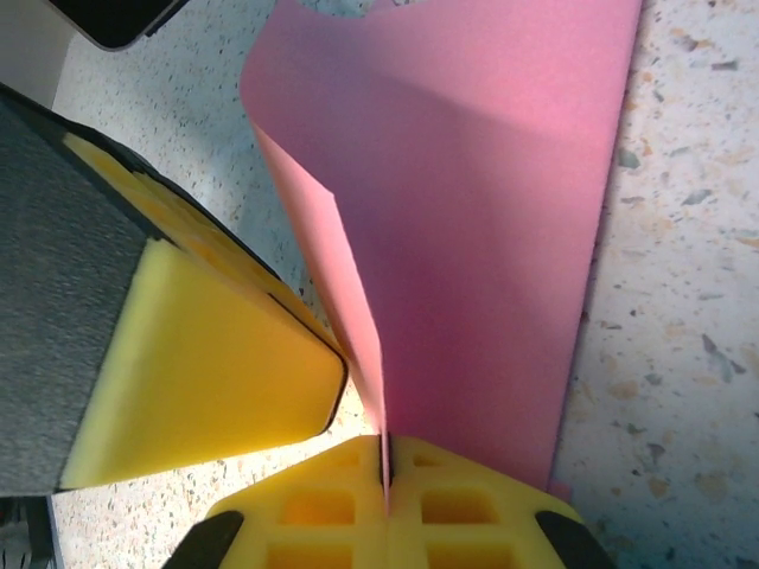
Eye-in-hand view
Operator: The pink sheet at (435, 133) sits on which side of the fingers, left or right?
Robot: right
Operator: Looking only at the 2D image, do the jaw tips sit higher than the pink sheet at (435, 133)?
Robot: no
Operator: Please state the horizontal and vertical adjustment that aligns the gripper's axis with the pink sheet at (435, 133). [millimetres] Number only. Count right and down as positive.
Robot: 10, -58
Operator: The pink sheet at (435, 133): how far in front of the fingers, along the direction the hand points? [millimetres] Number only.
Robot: 36
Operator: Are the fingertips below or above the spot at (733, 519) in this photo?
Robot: above
